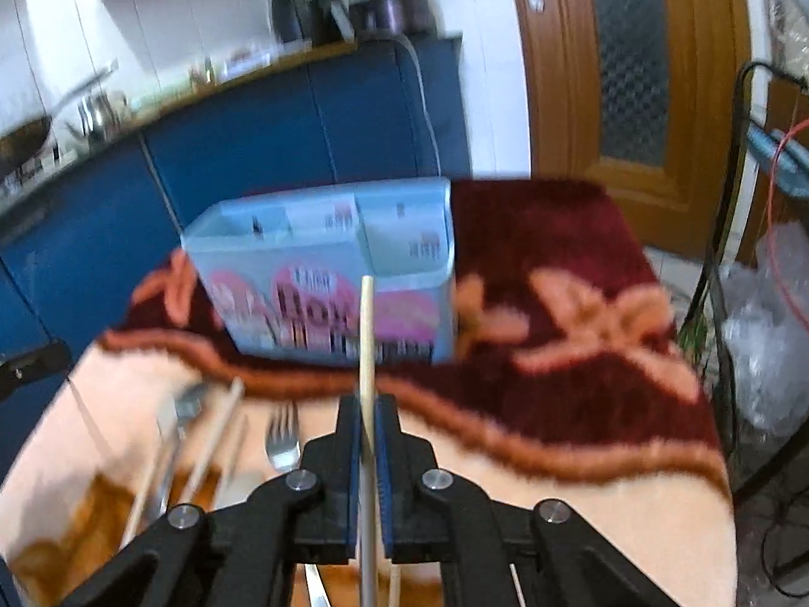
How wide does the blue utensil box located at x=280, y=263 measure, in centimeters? 13 centimeters
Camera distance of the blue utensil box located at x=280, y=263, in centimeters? 23 centimeters
